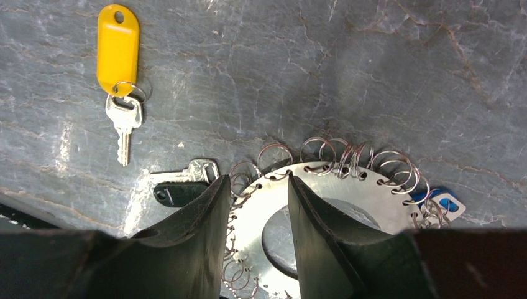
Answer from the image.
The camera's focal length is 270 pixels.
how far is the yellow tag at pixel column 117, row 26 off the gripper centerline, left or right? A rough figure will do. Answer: 75mm left.
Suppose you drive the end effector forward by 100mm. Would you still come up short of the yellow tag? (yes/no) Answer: No.
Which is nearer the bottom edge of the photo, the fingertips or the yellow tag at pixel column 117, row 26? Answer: The fingertips.
